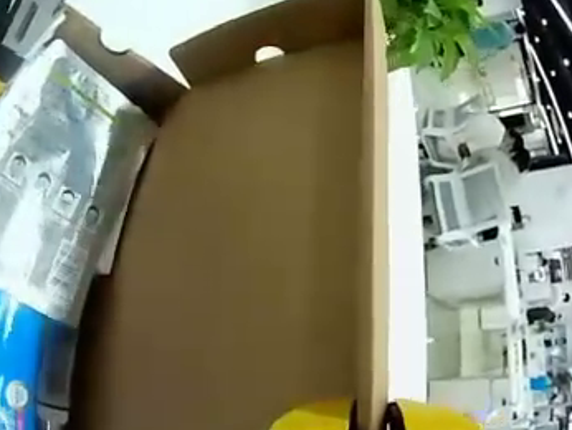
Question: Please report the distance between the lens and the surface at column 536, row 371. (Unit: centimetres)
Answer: 358.7

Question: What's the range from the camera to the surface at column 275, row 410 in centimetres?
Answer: 12.6

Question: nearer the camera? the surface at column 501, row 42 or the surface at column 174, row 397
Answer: surface at column 174, row 397

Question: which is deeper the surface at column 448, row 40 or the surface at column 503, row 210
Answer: surface at column 503, row 210

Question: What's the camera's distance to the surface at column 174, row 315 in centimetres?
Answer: 16.9

